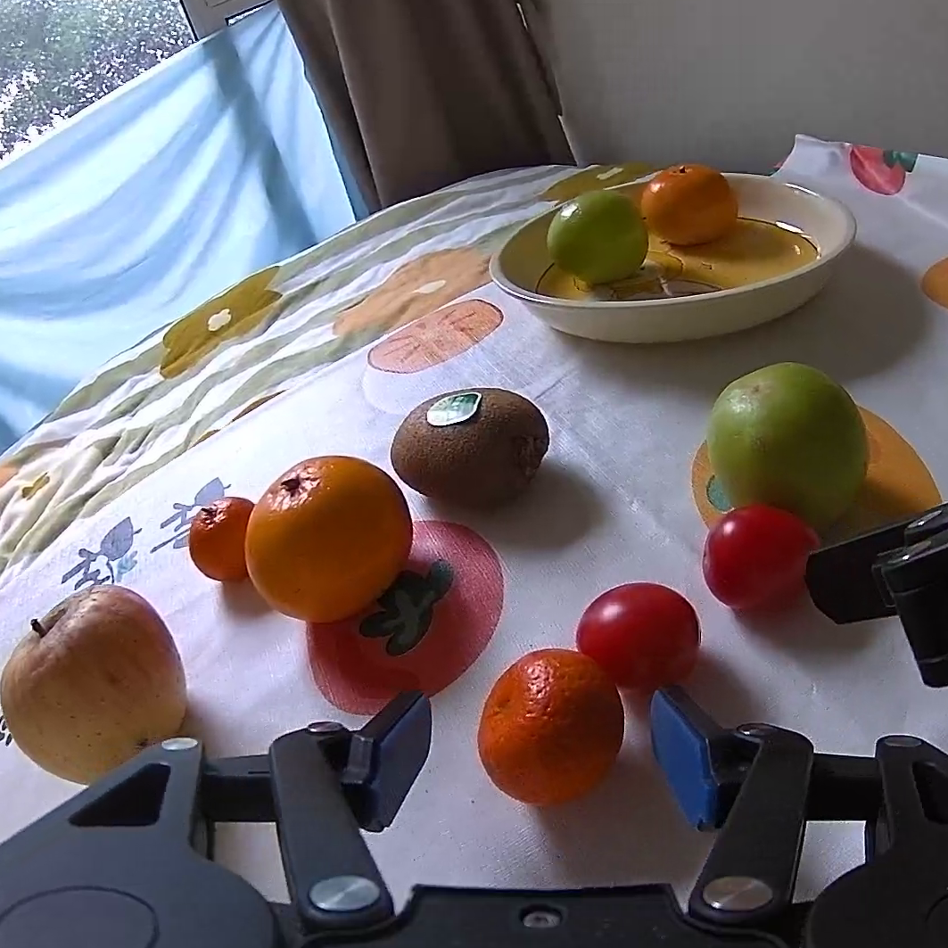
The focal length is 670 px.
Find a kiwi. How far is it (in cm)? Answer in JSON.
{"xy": [471, 446], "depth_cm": 23.3}
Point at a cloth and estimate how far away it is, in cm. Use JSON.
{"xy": [426, 71], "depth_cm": 121.6}
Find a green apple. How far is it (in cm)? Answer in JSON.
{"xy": [787, 442], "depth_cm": 18.6}
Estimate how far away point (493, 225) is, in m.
1.026
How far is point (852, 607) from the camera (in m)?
0.134
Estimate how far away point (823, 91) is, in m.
0.781
